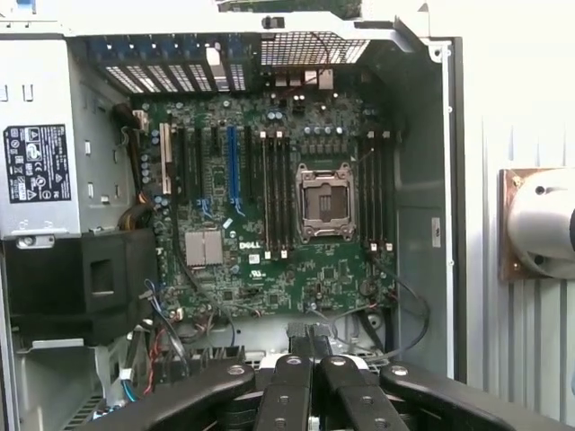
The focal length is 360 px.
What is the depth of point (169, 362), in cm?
38.1
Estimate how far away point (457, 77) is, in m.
0.31
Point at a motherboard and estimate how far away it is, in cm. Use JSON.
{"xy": [284, 174], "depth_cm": 44.9}
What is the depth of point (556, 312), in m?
0.51
